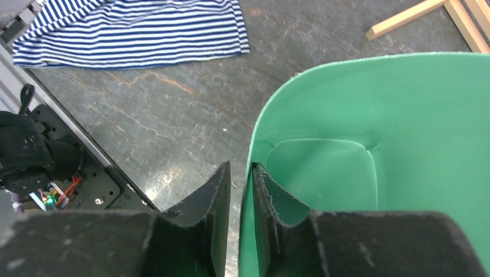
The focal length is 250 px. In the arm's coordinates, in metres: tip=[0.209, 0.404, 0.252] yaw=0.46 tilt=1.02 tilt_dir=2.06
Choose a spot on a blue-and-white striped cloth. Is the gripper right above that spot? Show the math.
Blue-and-white striped cloth: at (94, 34)
Spot straight below the gripper: (249, 171)
Offset right in the image ≈ -0.254 m
Offset up in the image ≈ 0.222 m
Image right, in the arm's axes = (cos(yaw), sin(yaw)) = (cos(0.46), sin(0.46)) = (0.896, 0.444)
Image up, in the arm's axes = (-sin(yaw), cos(yaw)) = (-0.444, 0.896)
Move = offset right · image right + offset up · image up = -0.254 · (0.896, 0.444) + 0.222 · (-0.444, 0.896) = (-0.326, 0.086) m
Target = tip + move = (0.209, 0.404) + (-0.326, 0.086) = (-0.117, 0.490) m
Distance to move = √((-0.326)² + 0.086²) = 0.337 m
Lined up (within 0.02 m)? 0.337 ≥ 0.02, so no
